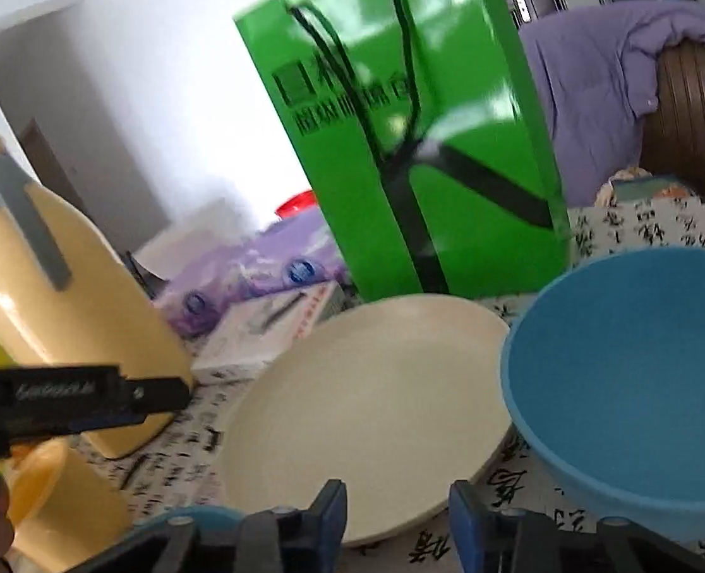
**Question:** State how much farther from the camera point [24, 150] is than point [695, 187]. Measure in centimeters. Digits only.
**Answer:** 258.7

**Question:** Do you think point [509, 299] or point [563, 368] is closer to the camera?
**Answer:** point [563, 368]

**Question:** Can you tell how far point [273, 290] is from the camera in centimeters? Digits only.
**Answer:** 46.7

**Question:** What is the depth value of point [490, 458] in centimeters? Digits only.
**Answer:** 20.3

**Question:** Find the depth of point [655, 227]. Measure in centimeters. Digits only.
**Answer:** 33.2

